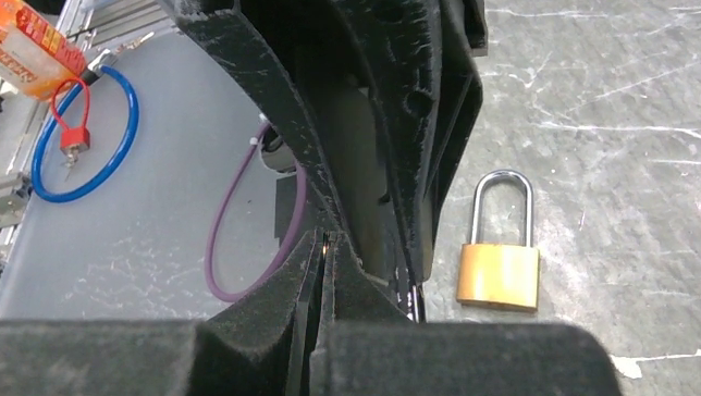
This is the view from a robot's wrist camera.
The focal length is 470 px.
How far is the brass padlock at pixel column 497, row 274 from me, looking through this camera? About 0.346 m
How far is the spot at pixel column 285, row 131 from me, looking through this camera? About 0.152 m
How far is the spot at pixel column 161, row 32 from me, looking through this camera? About 0.699 m
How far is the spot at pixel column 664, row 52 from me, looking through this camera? About 0.400 m
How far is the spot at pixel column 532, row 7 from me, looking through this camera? About 0.475 m
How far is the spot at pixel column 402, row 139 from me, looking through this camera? About 0.140 m
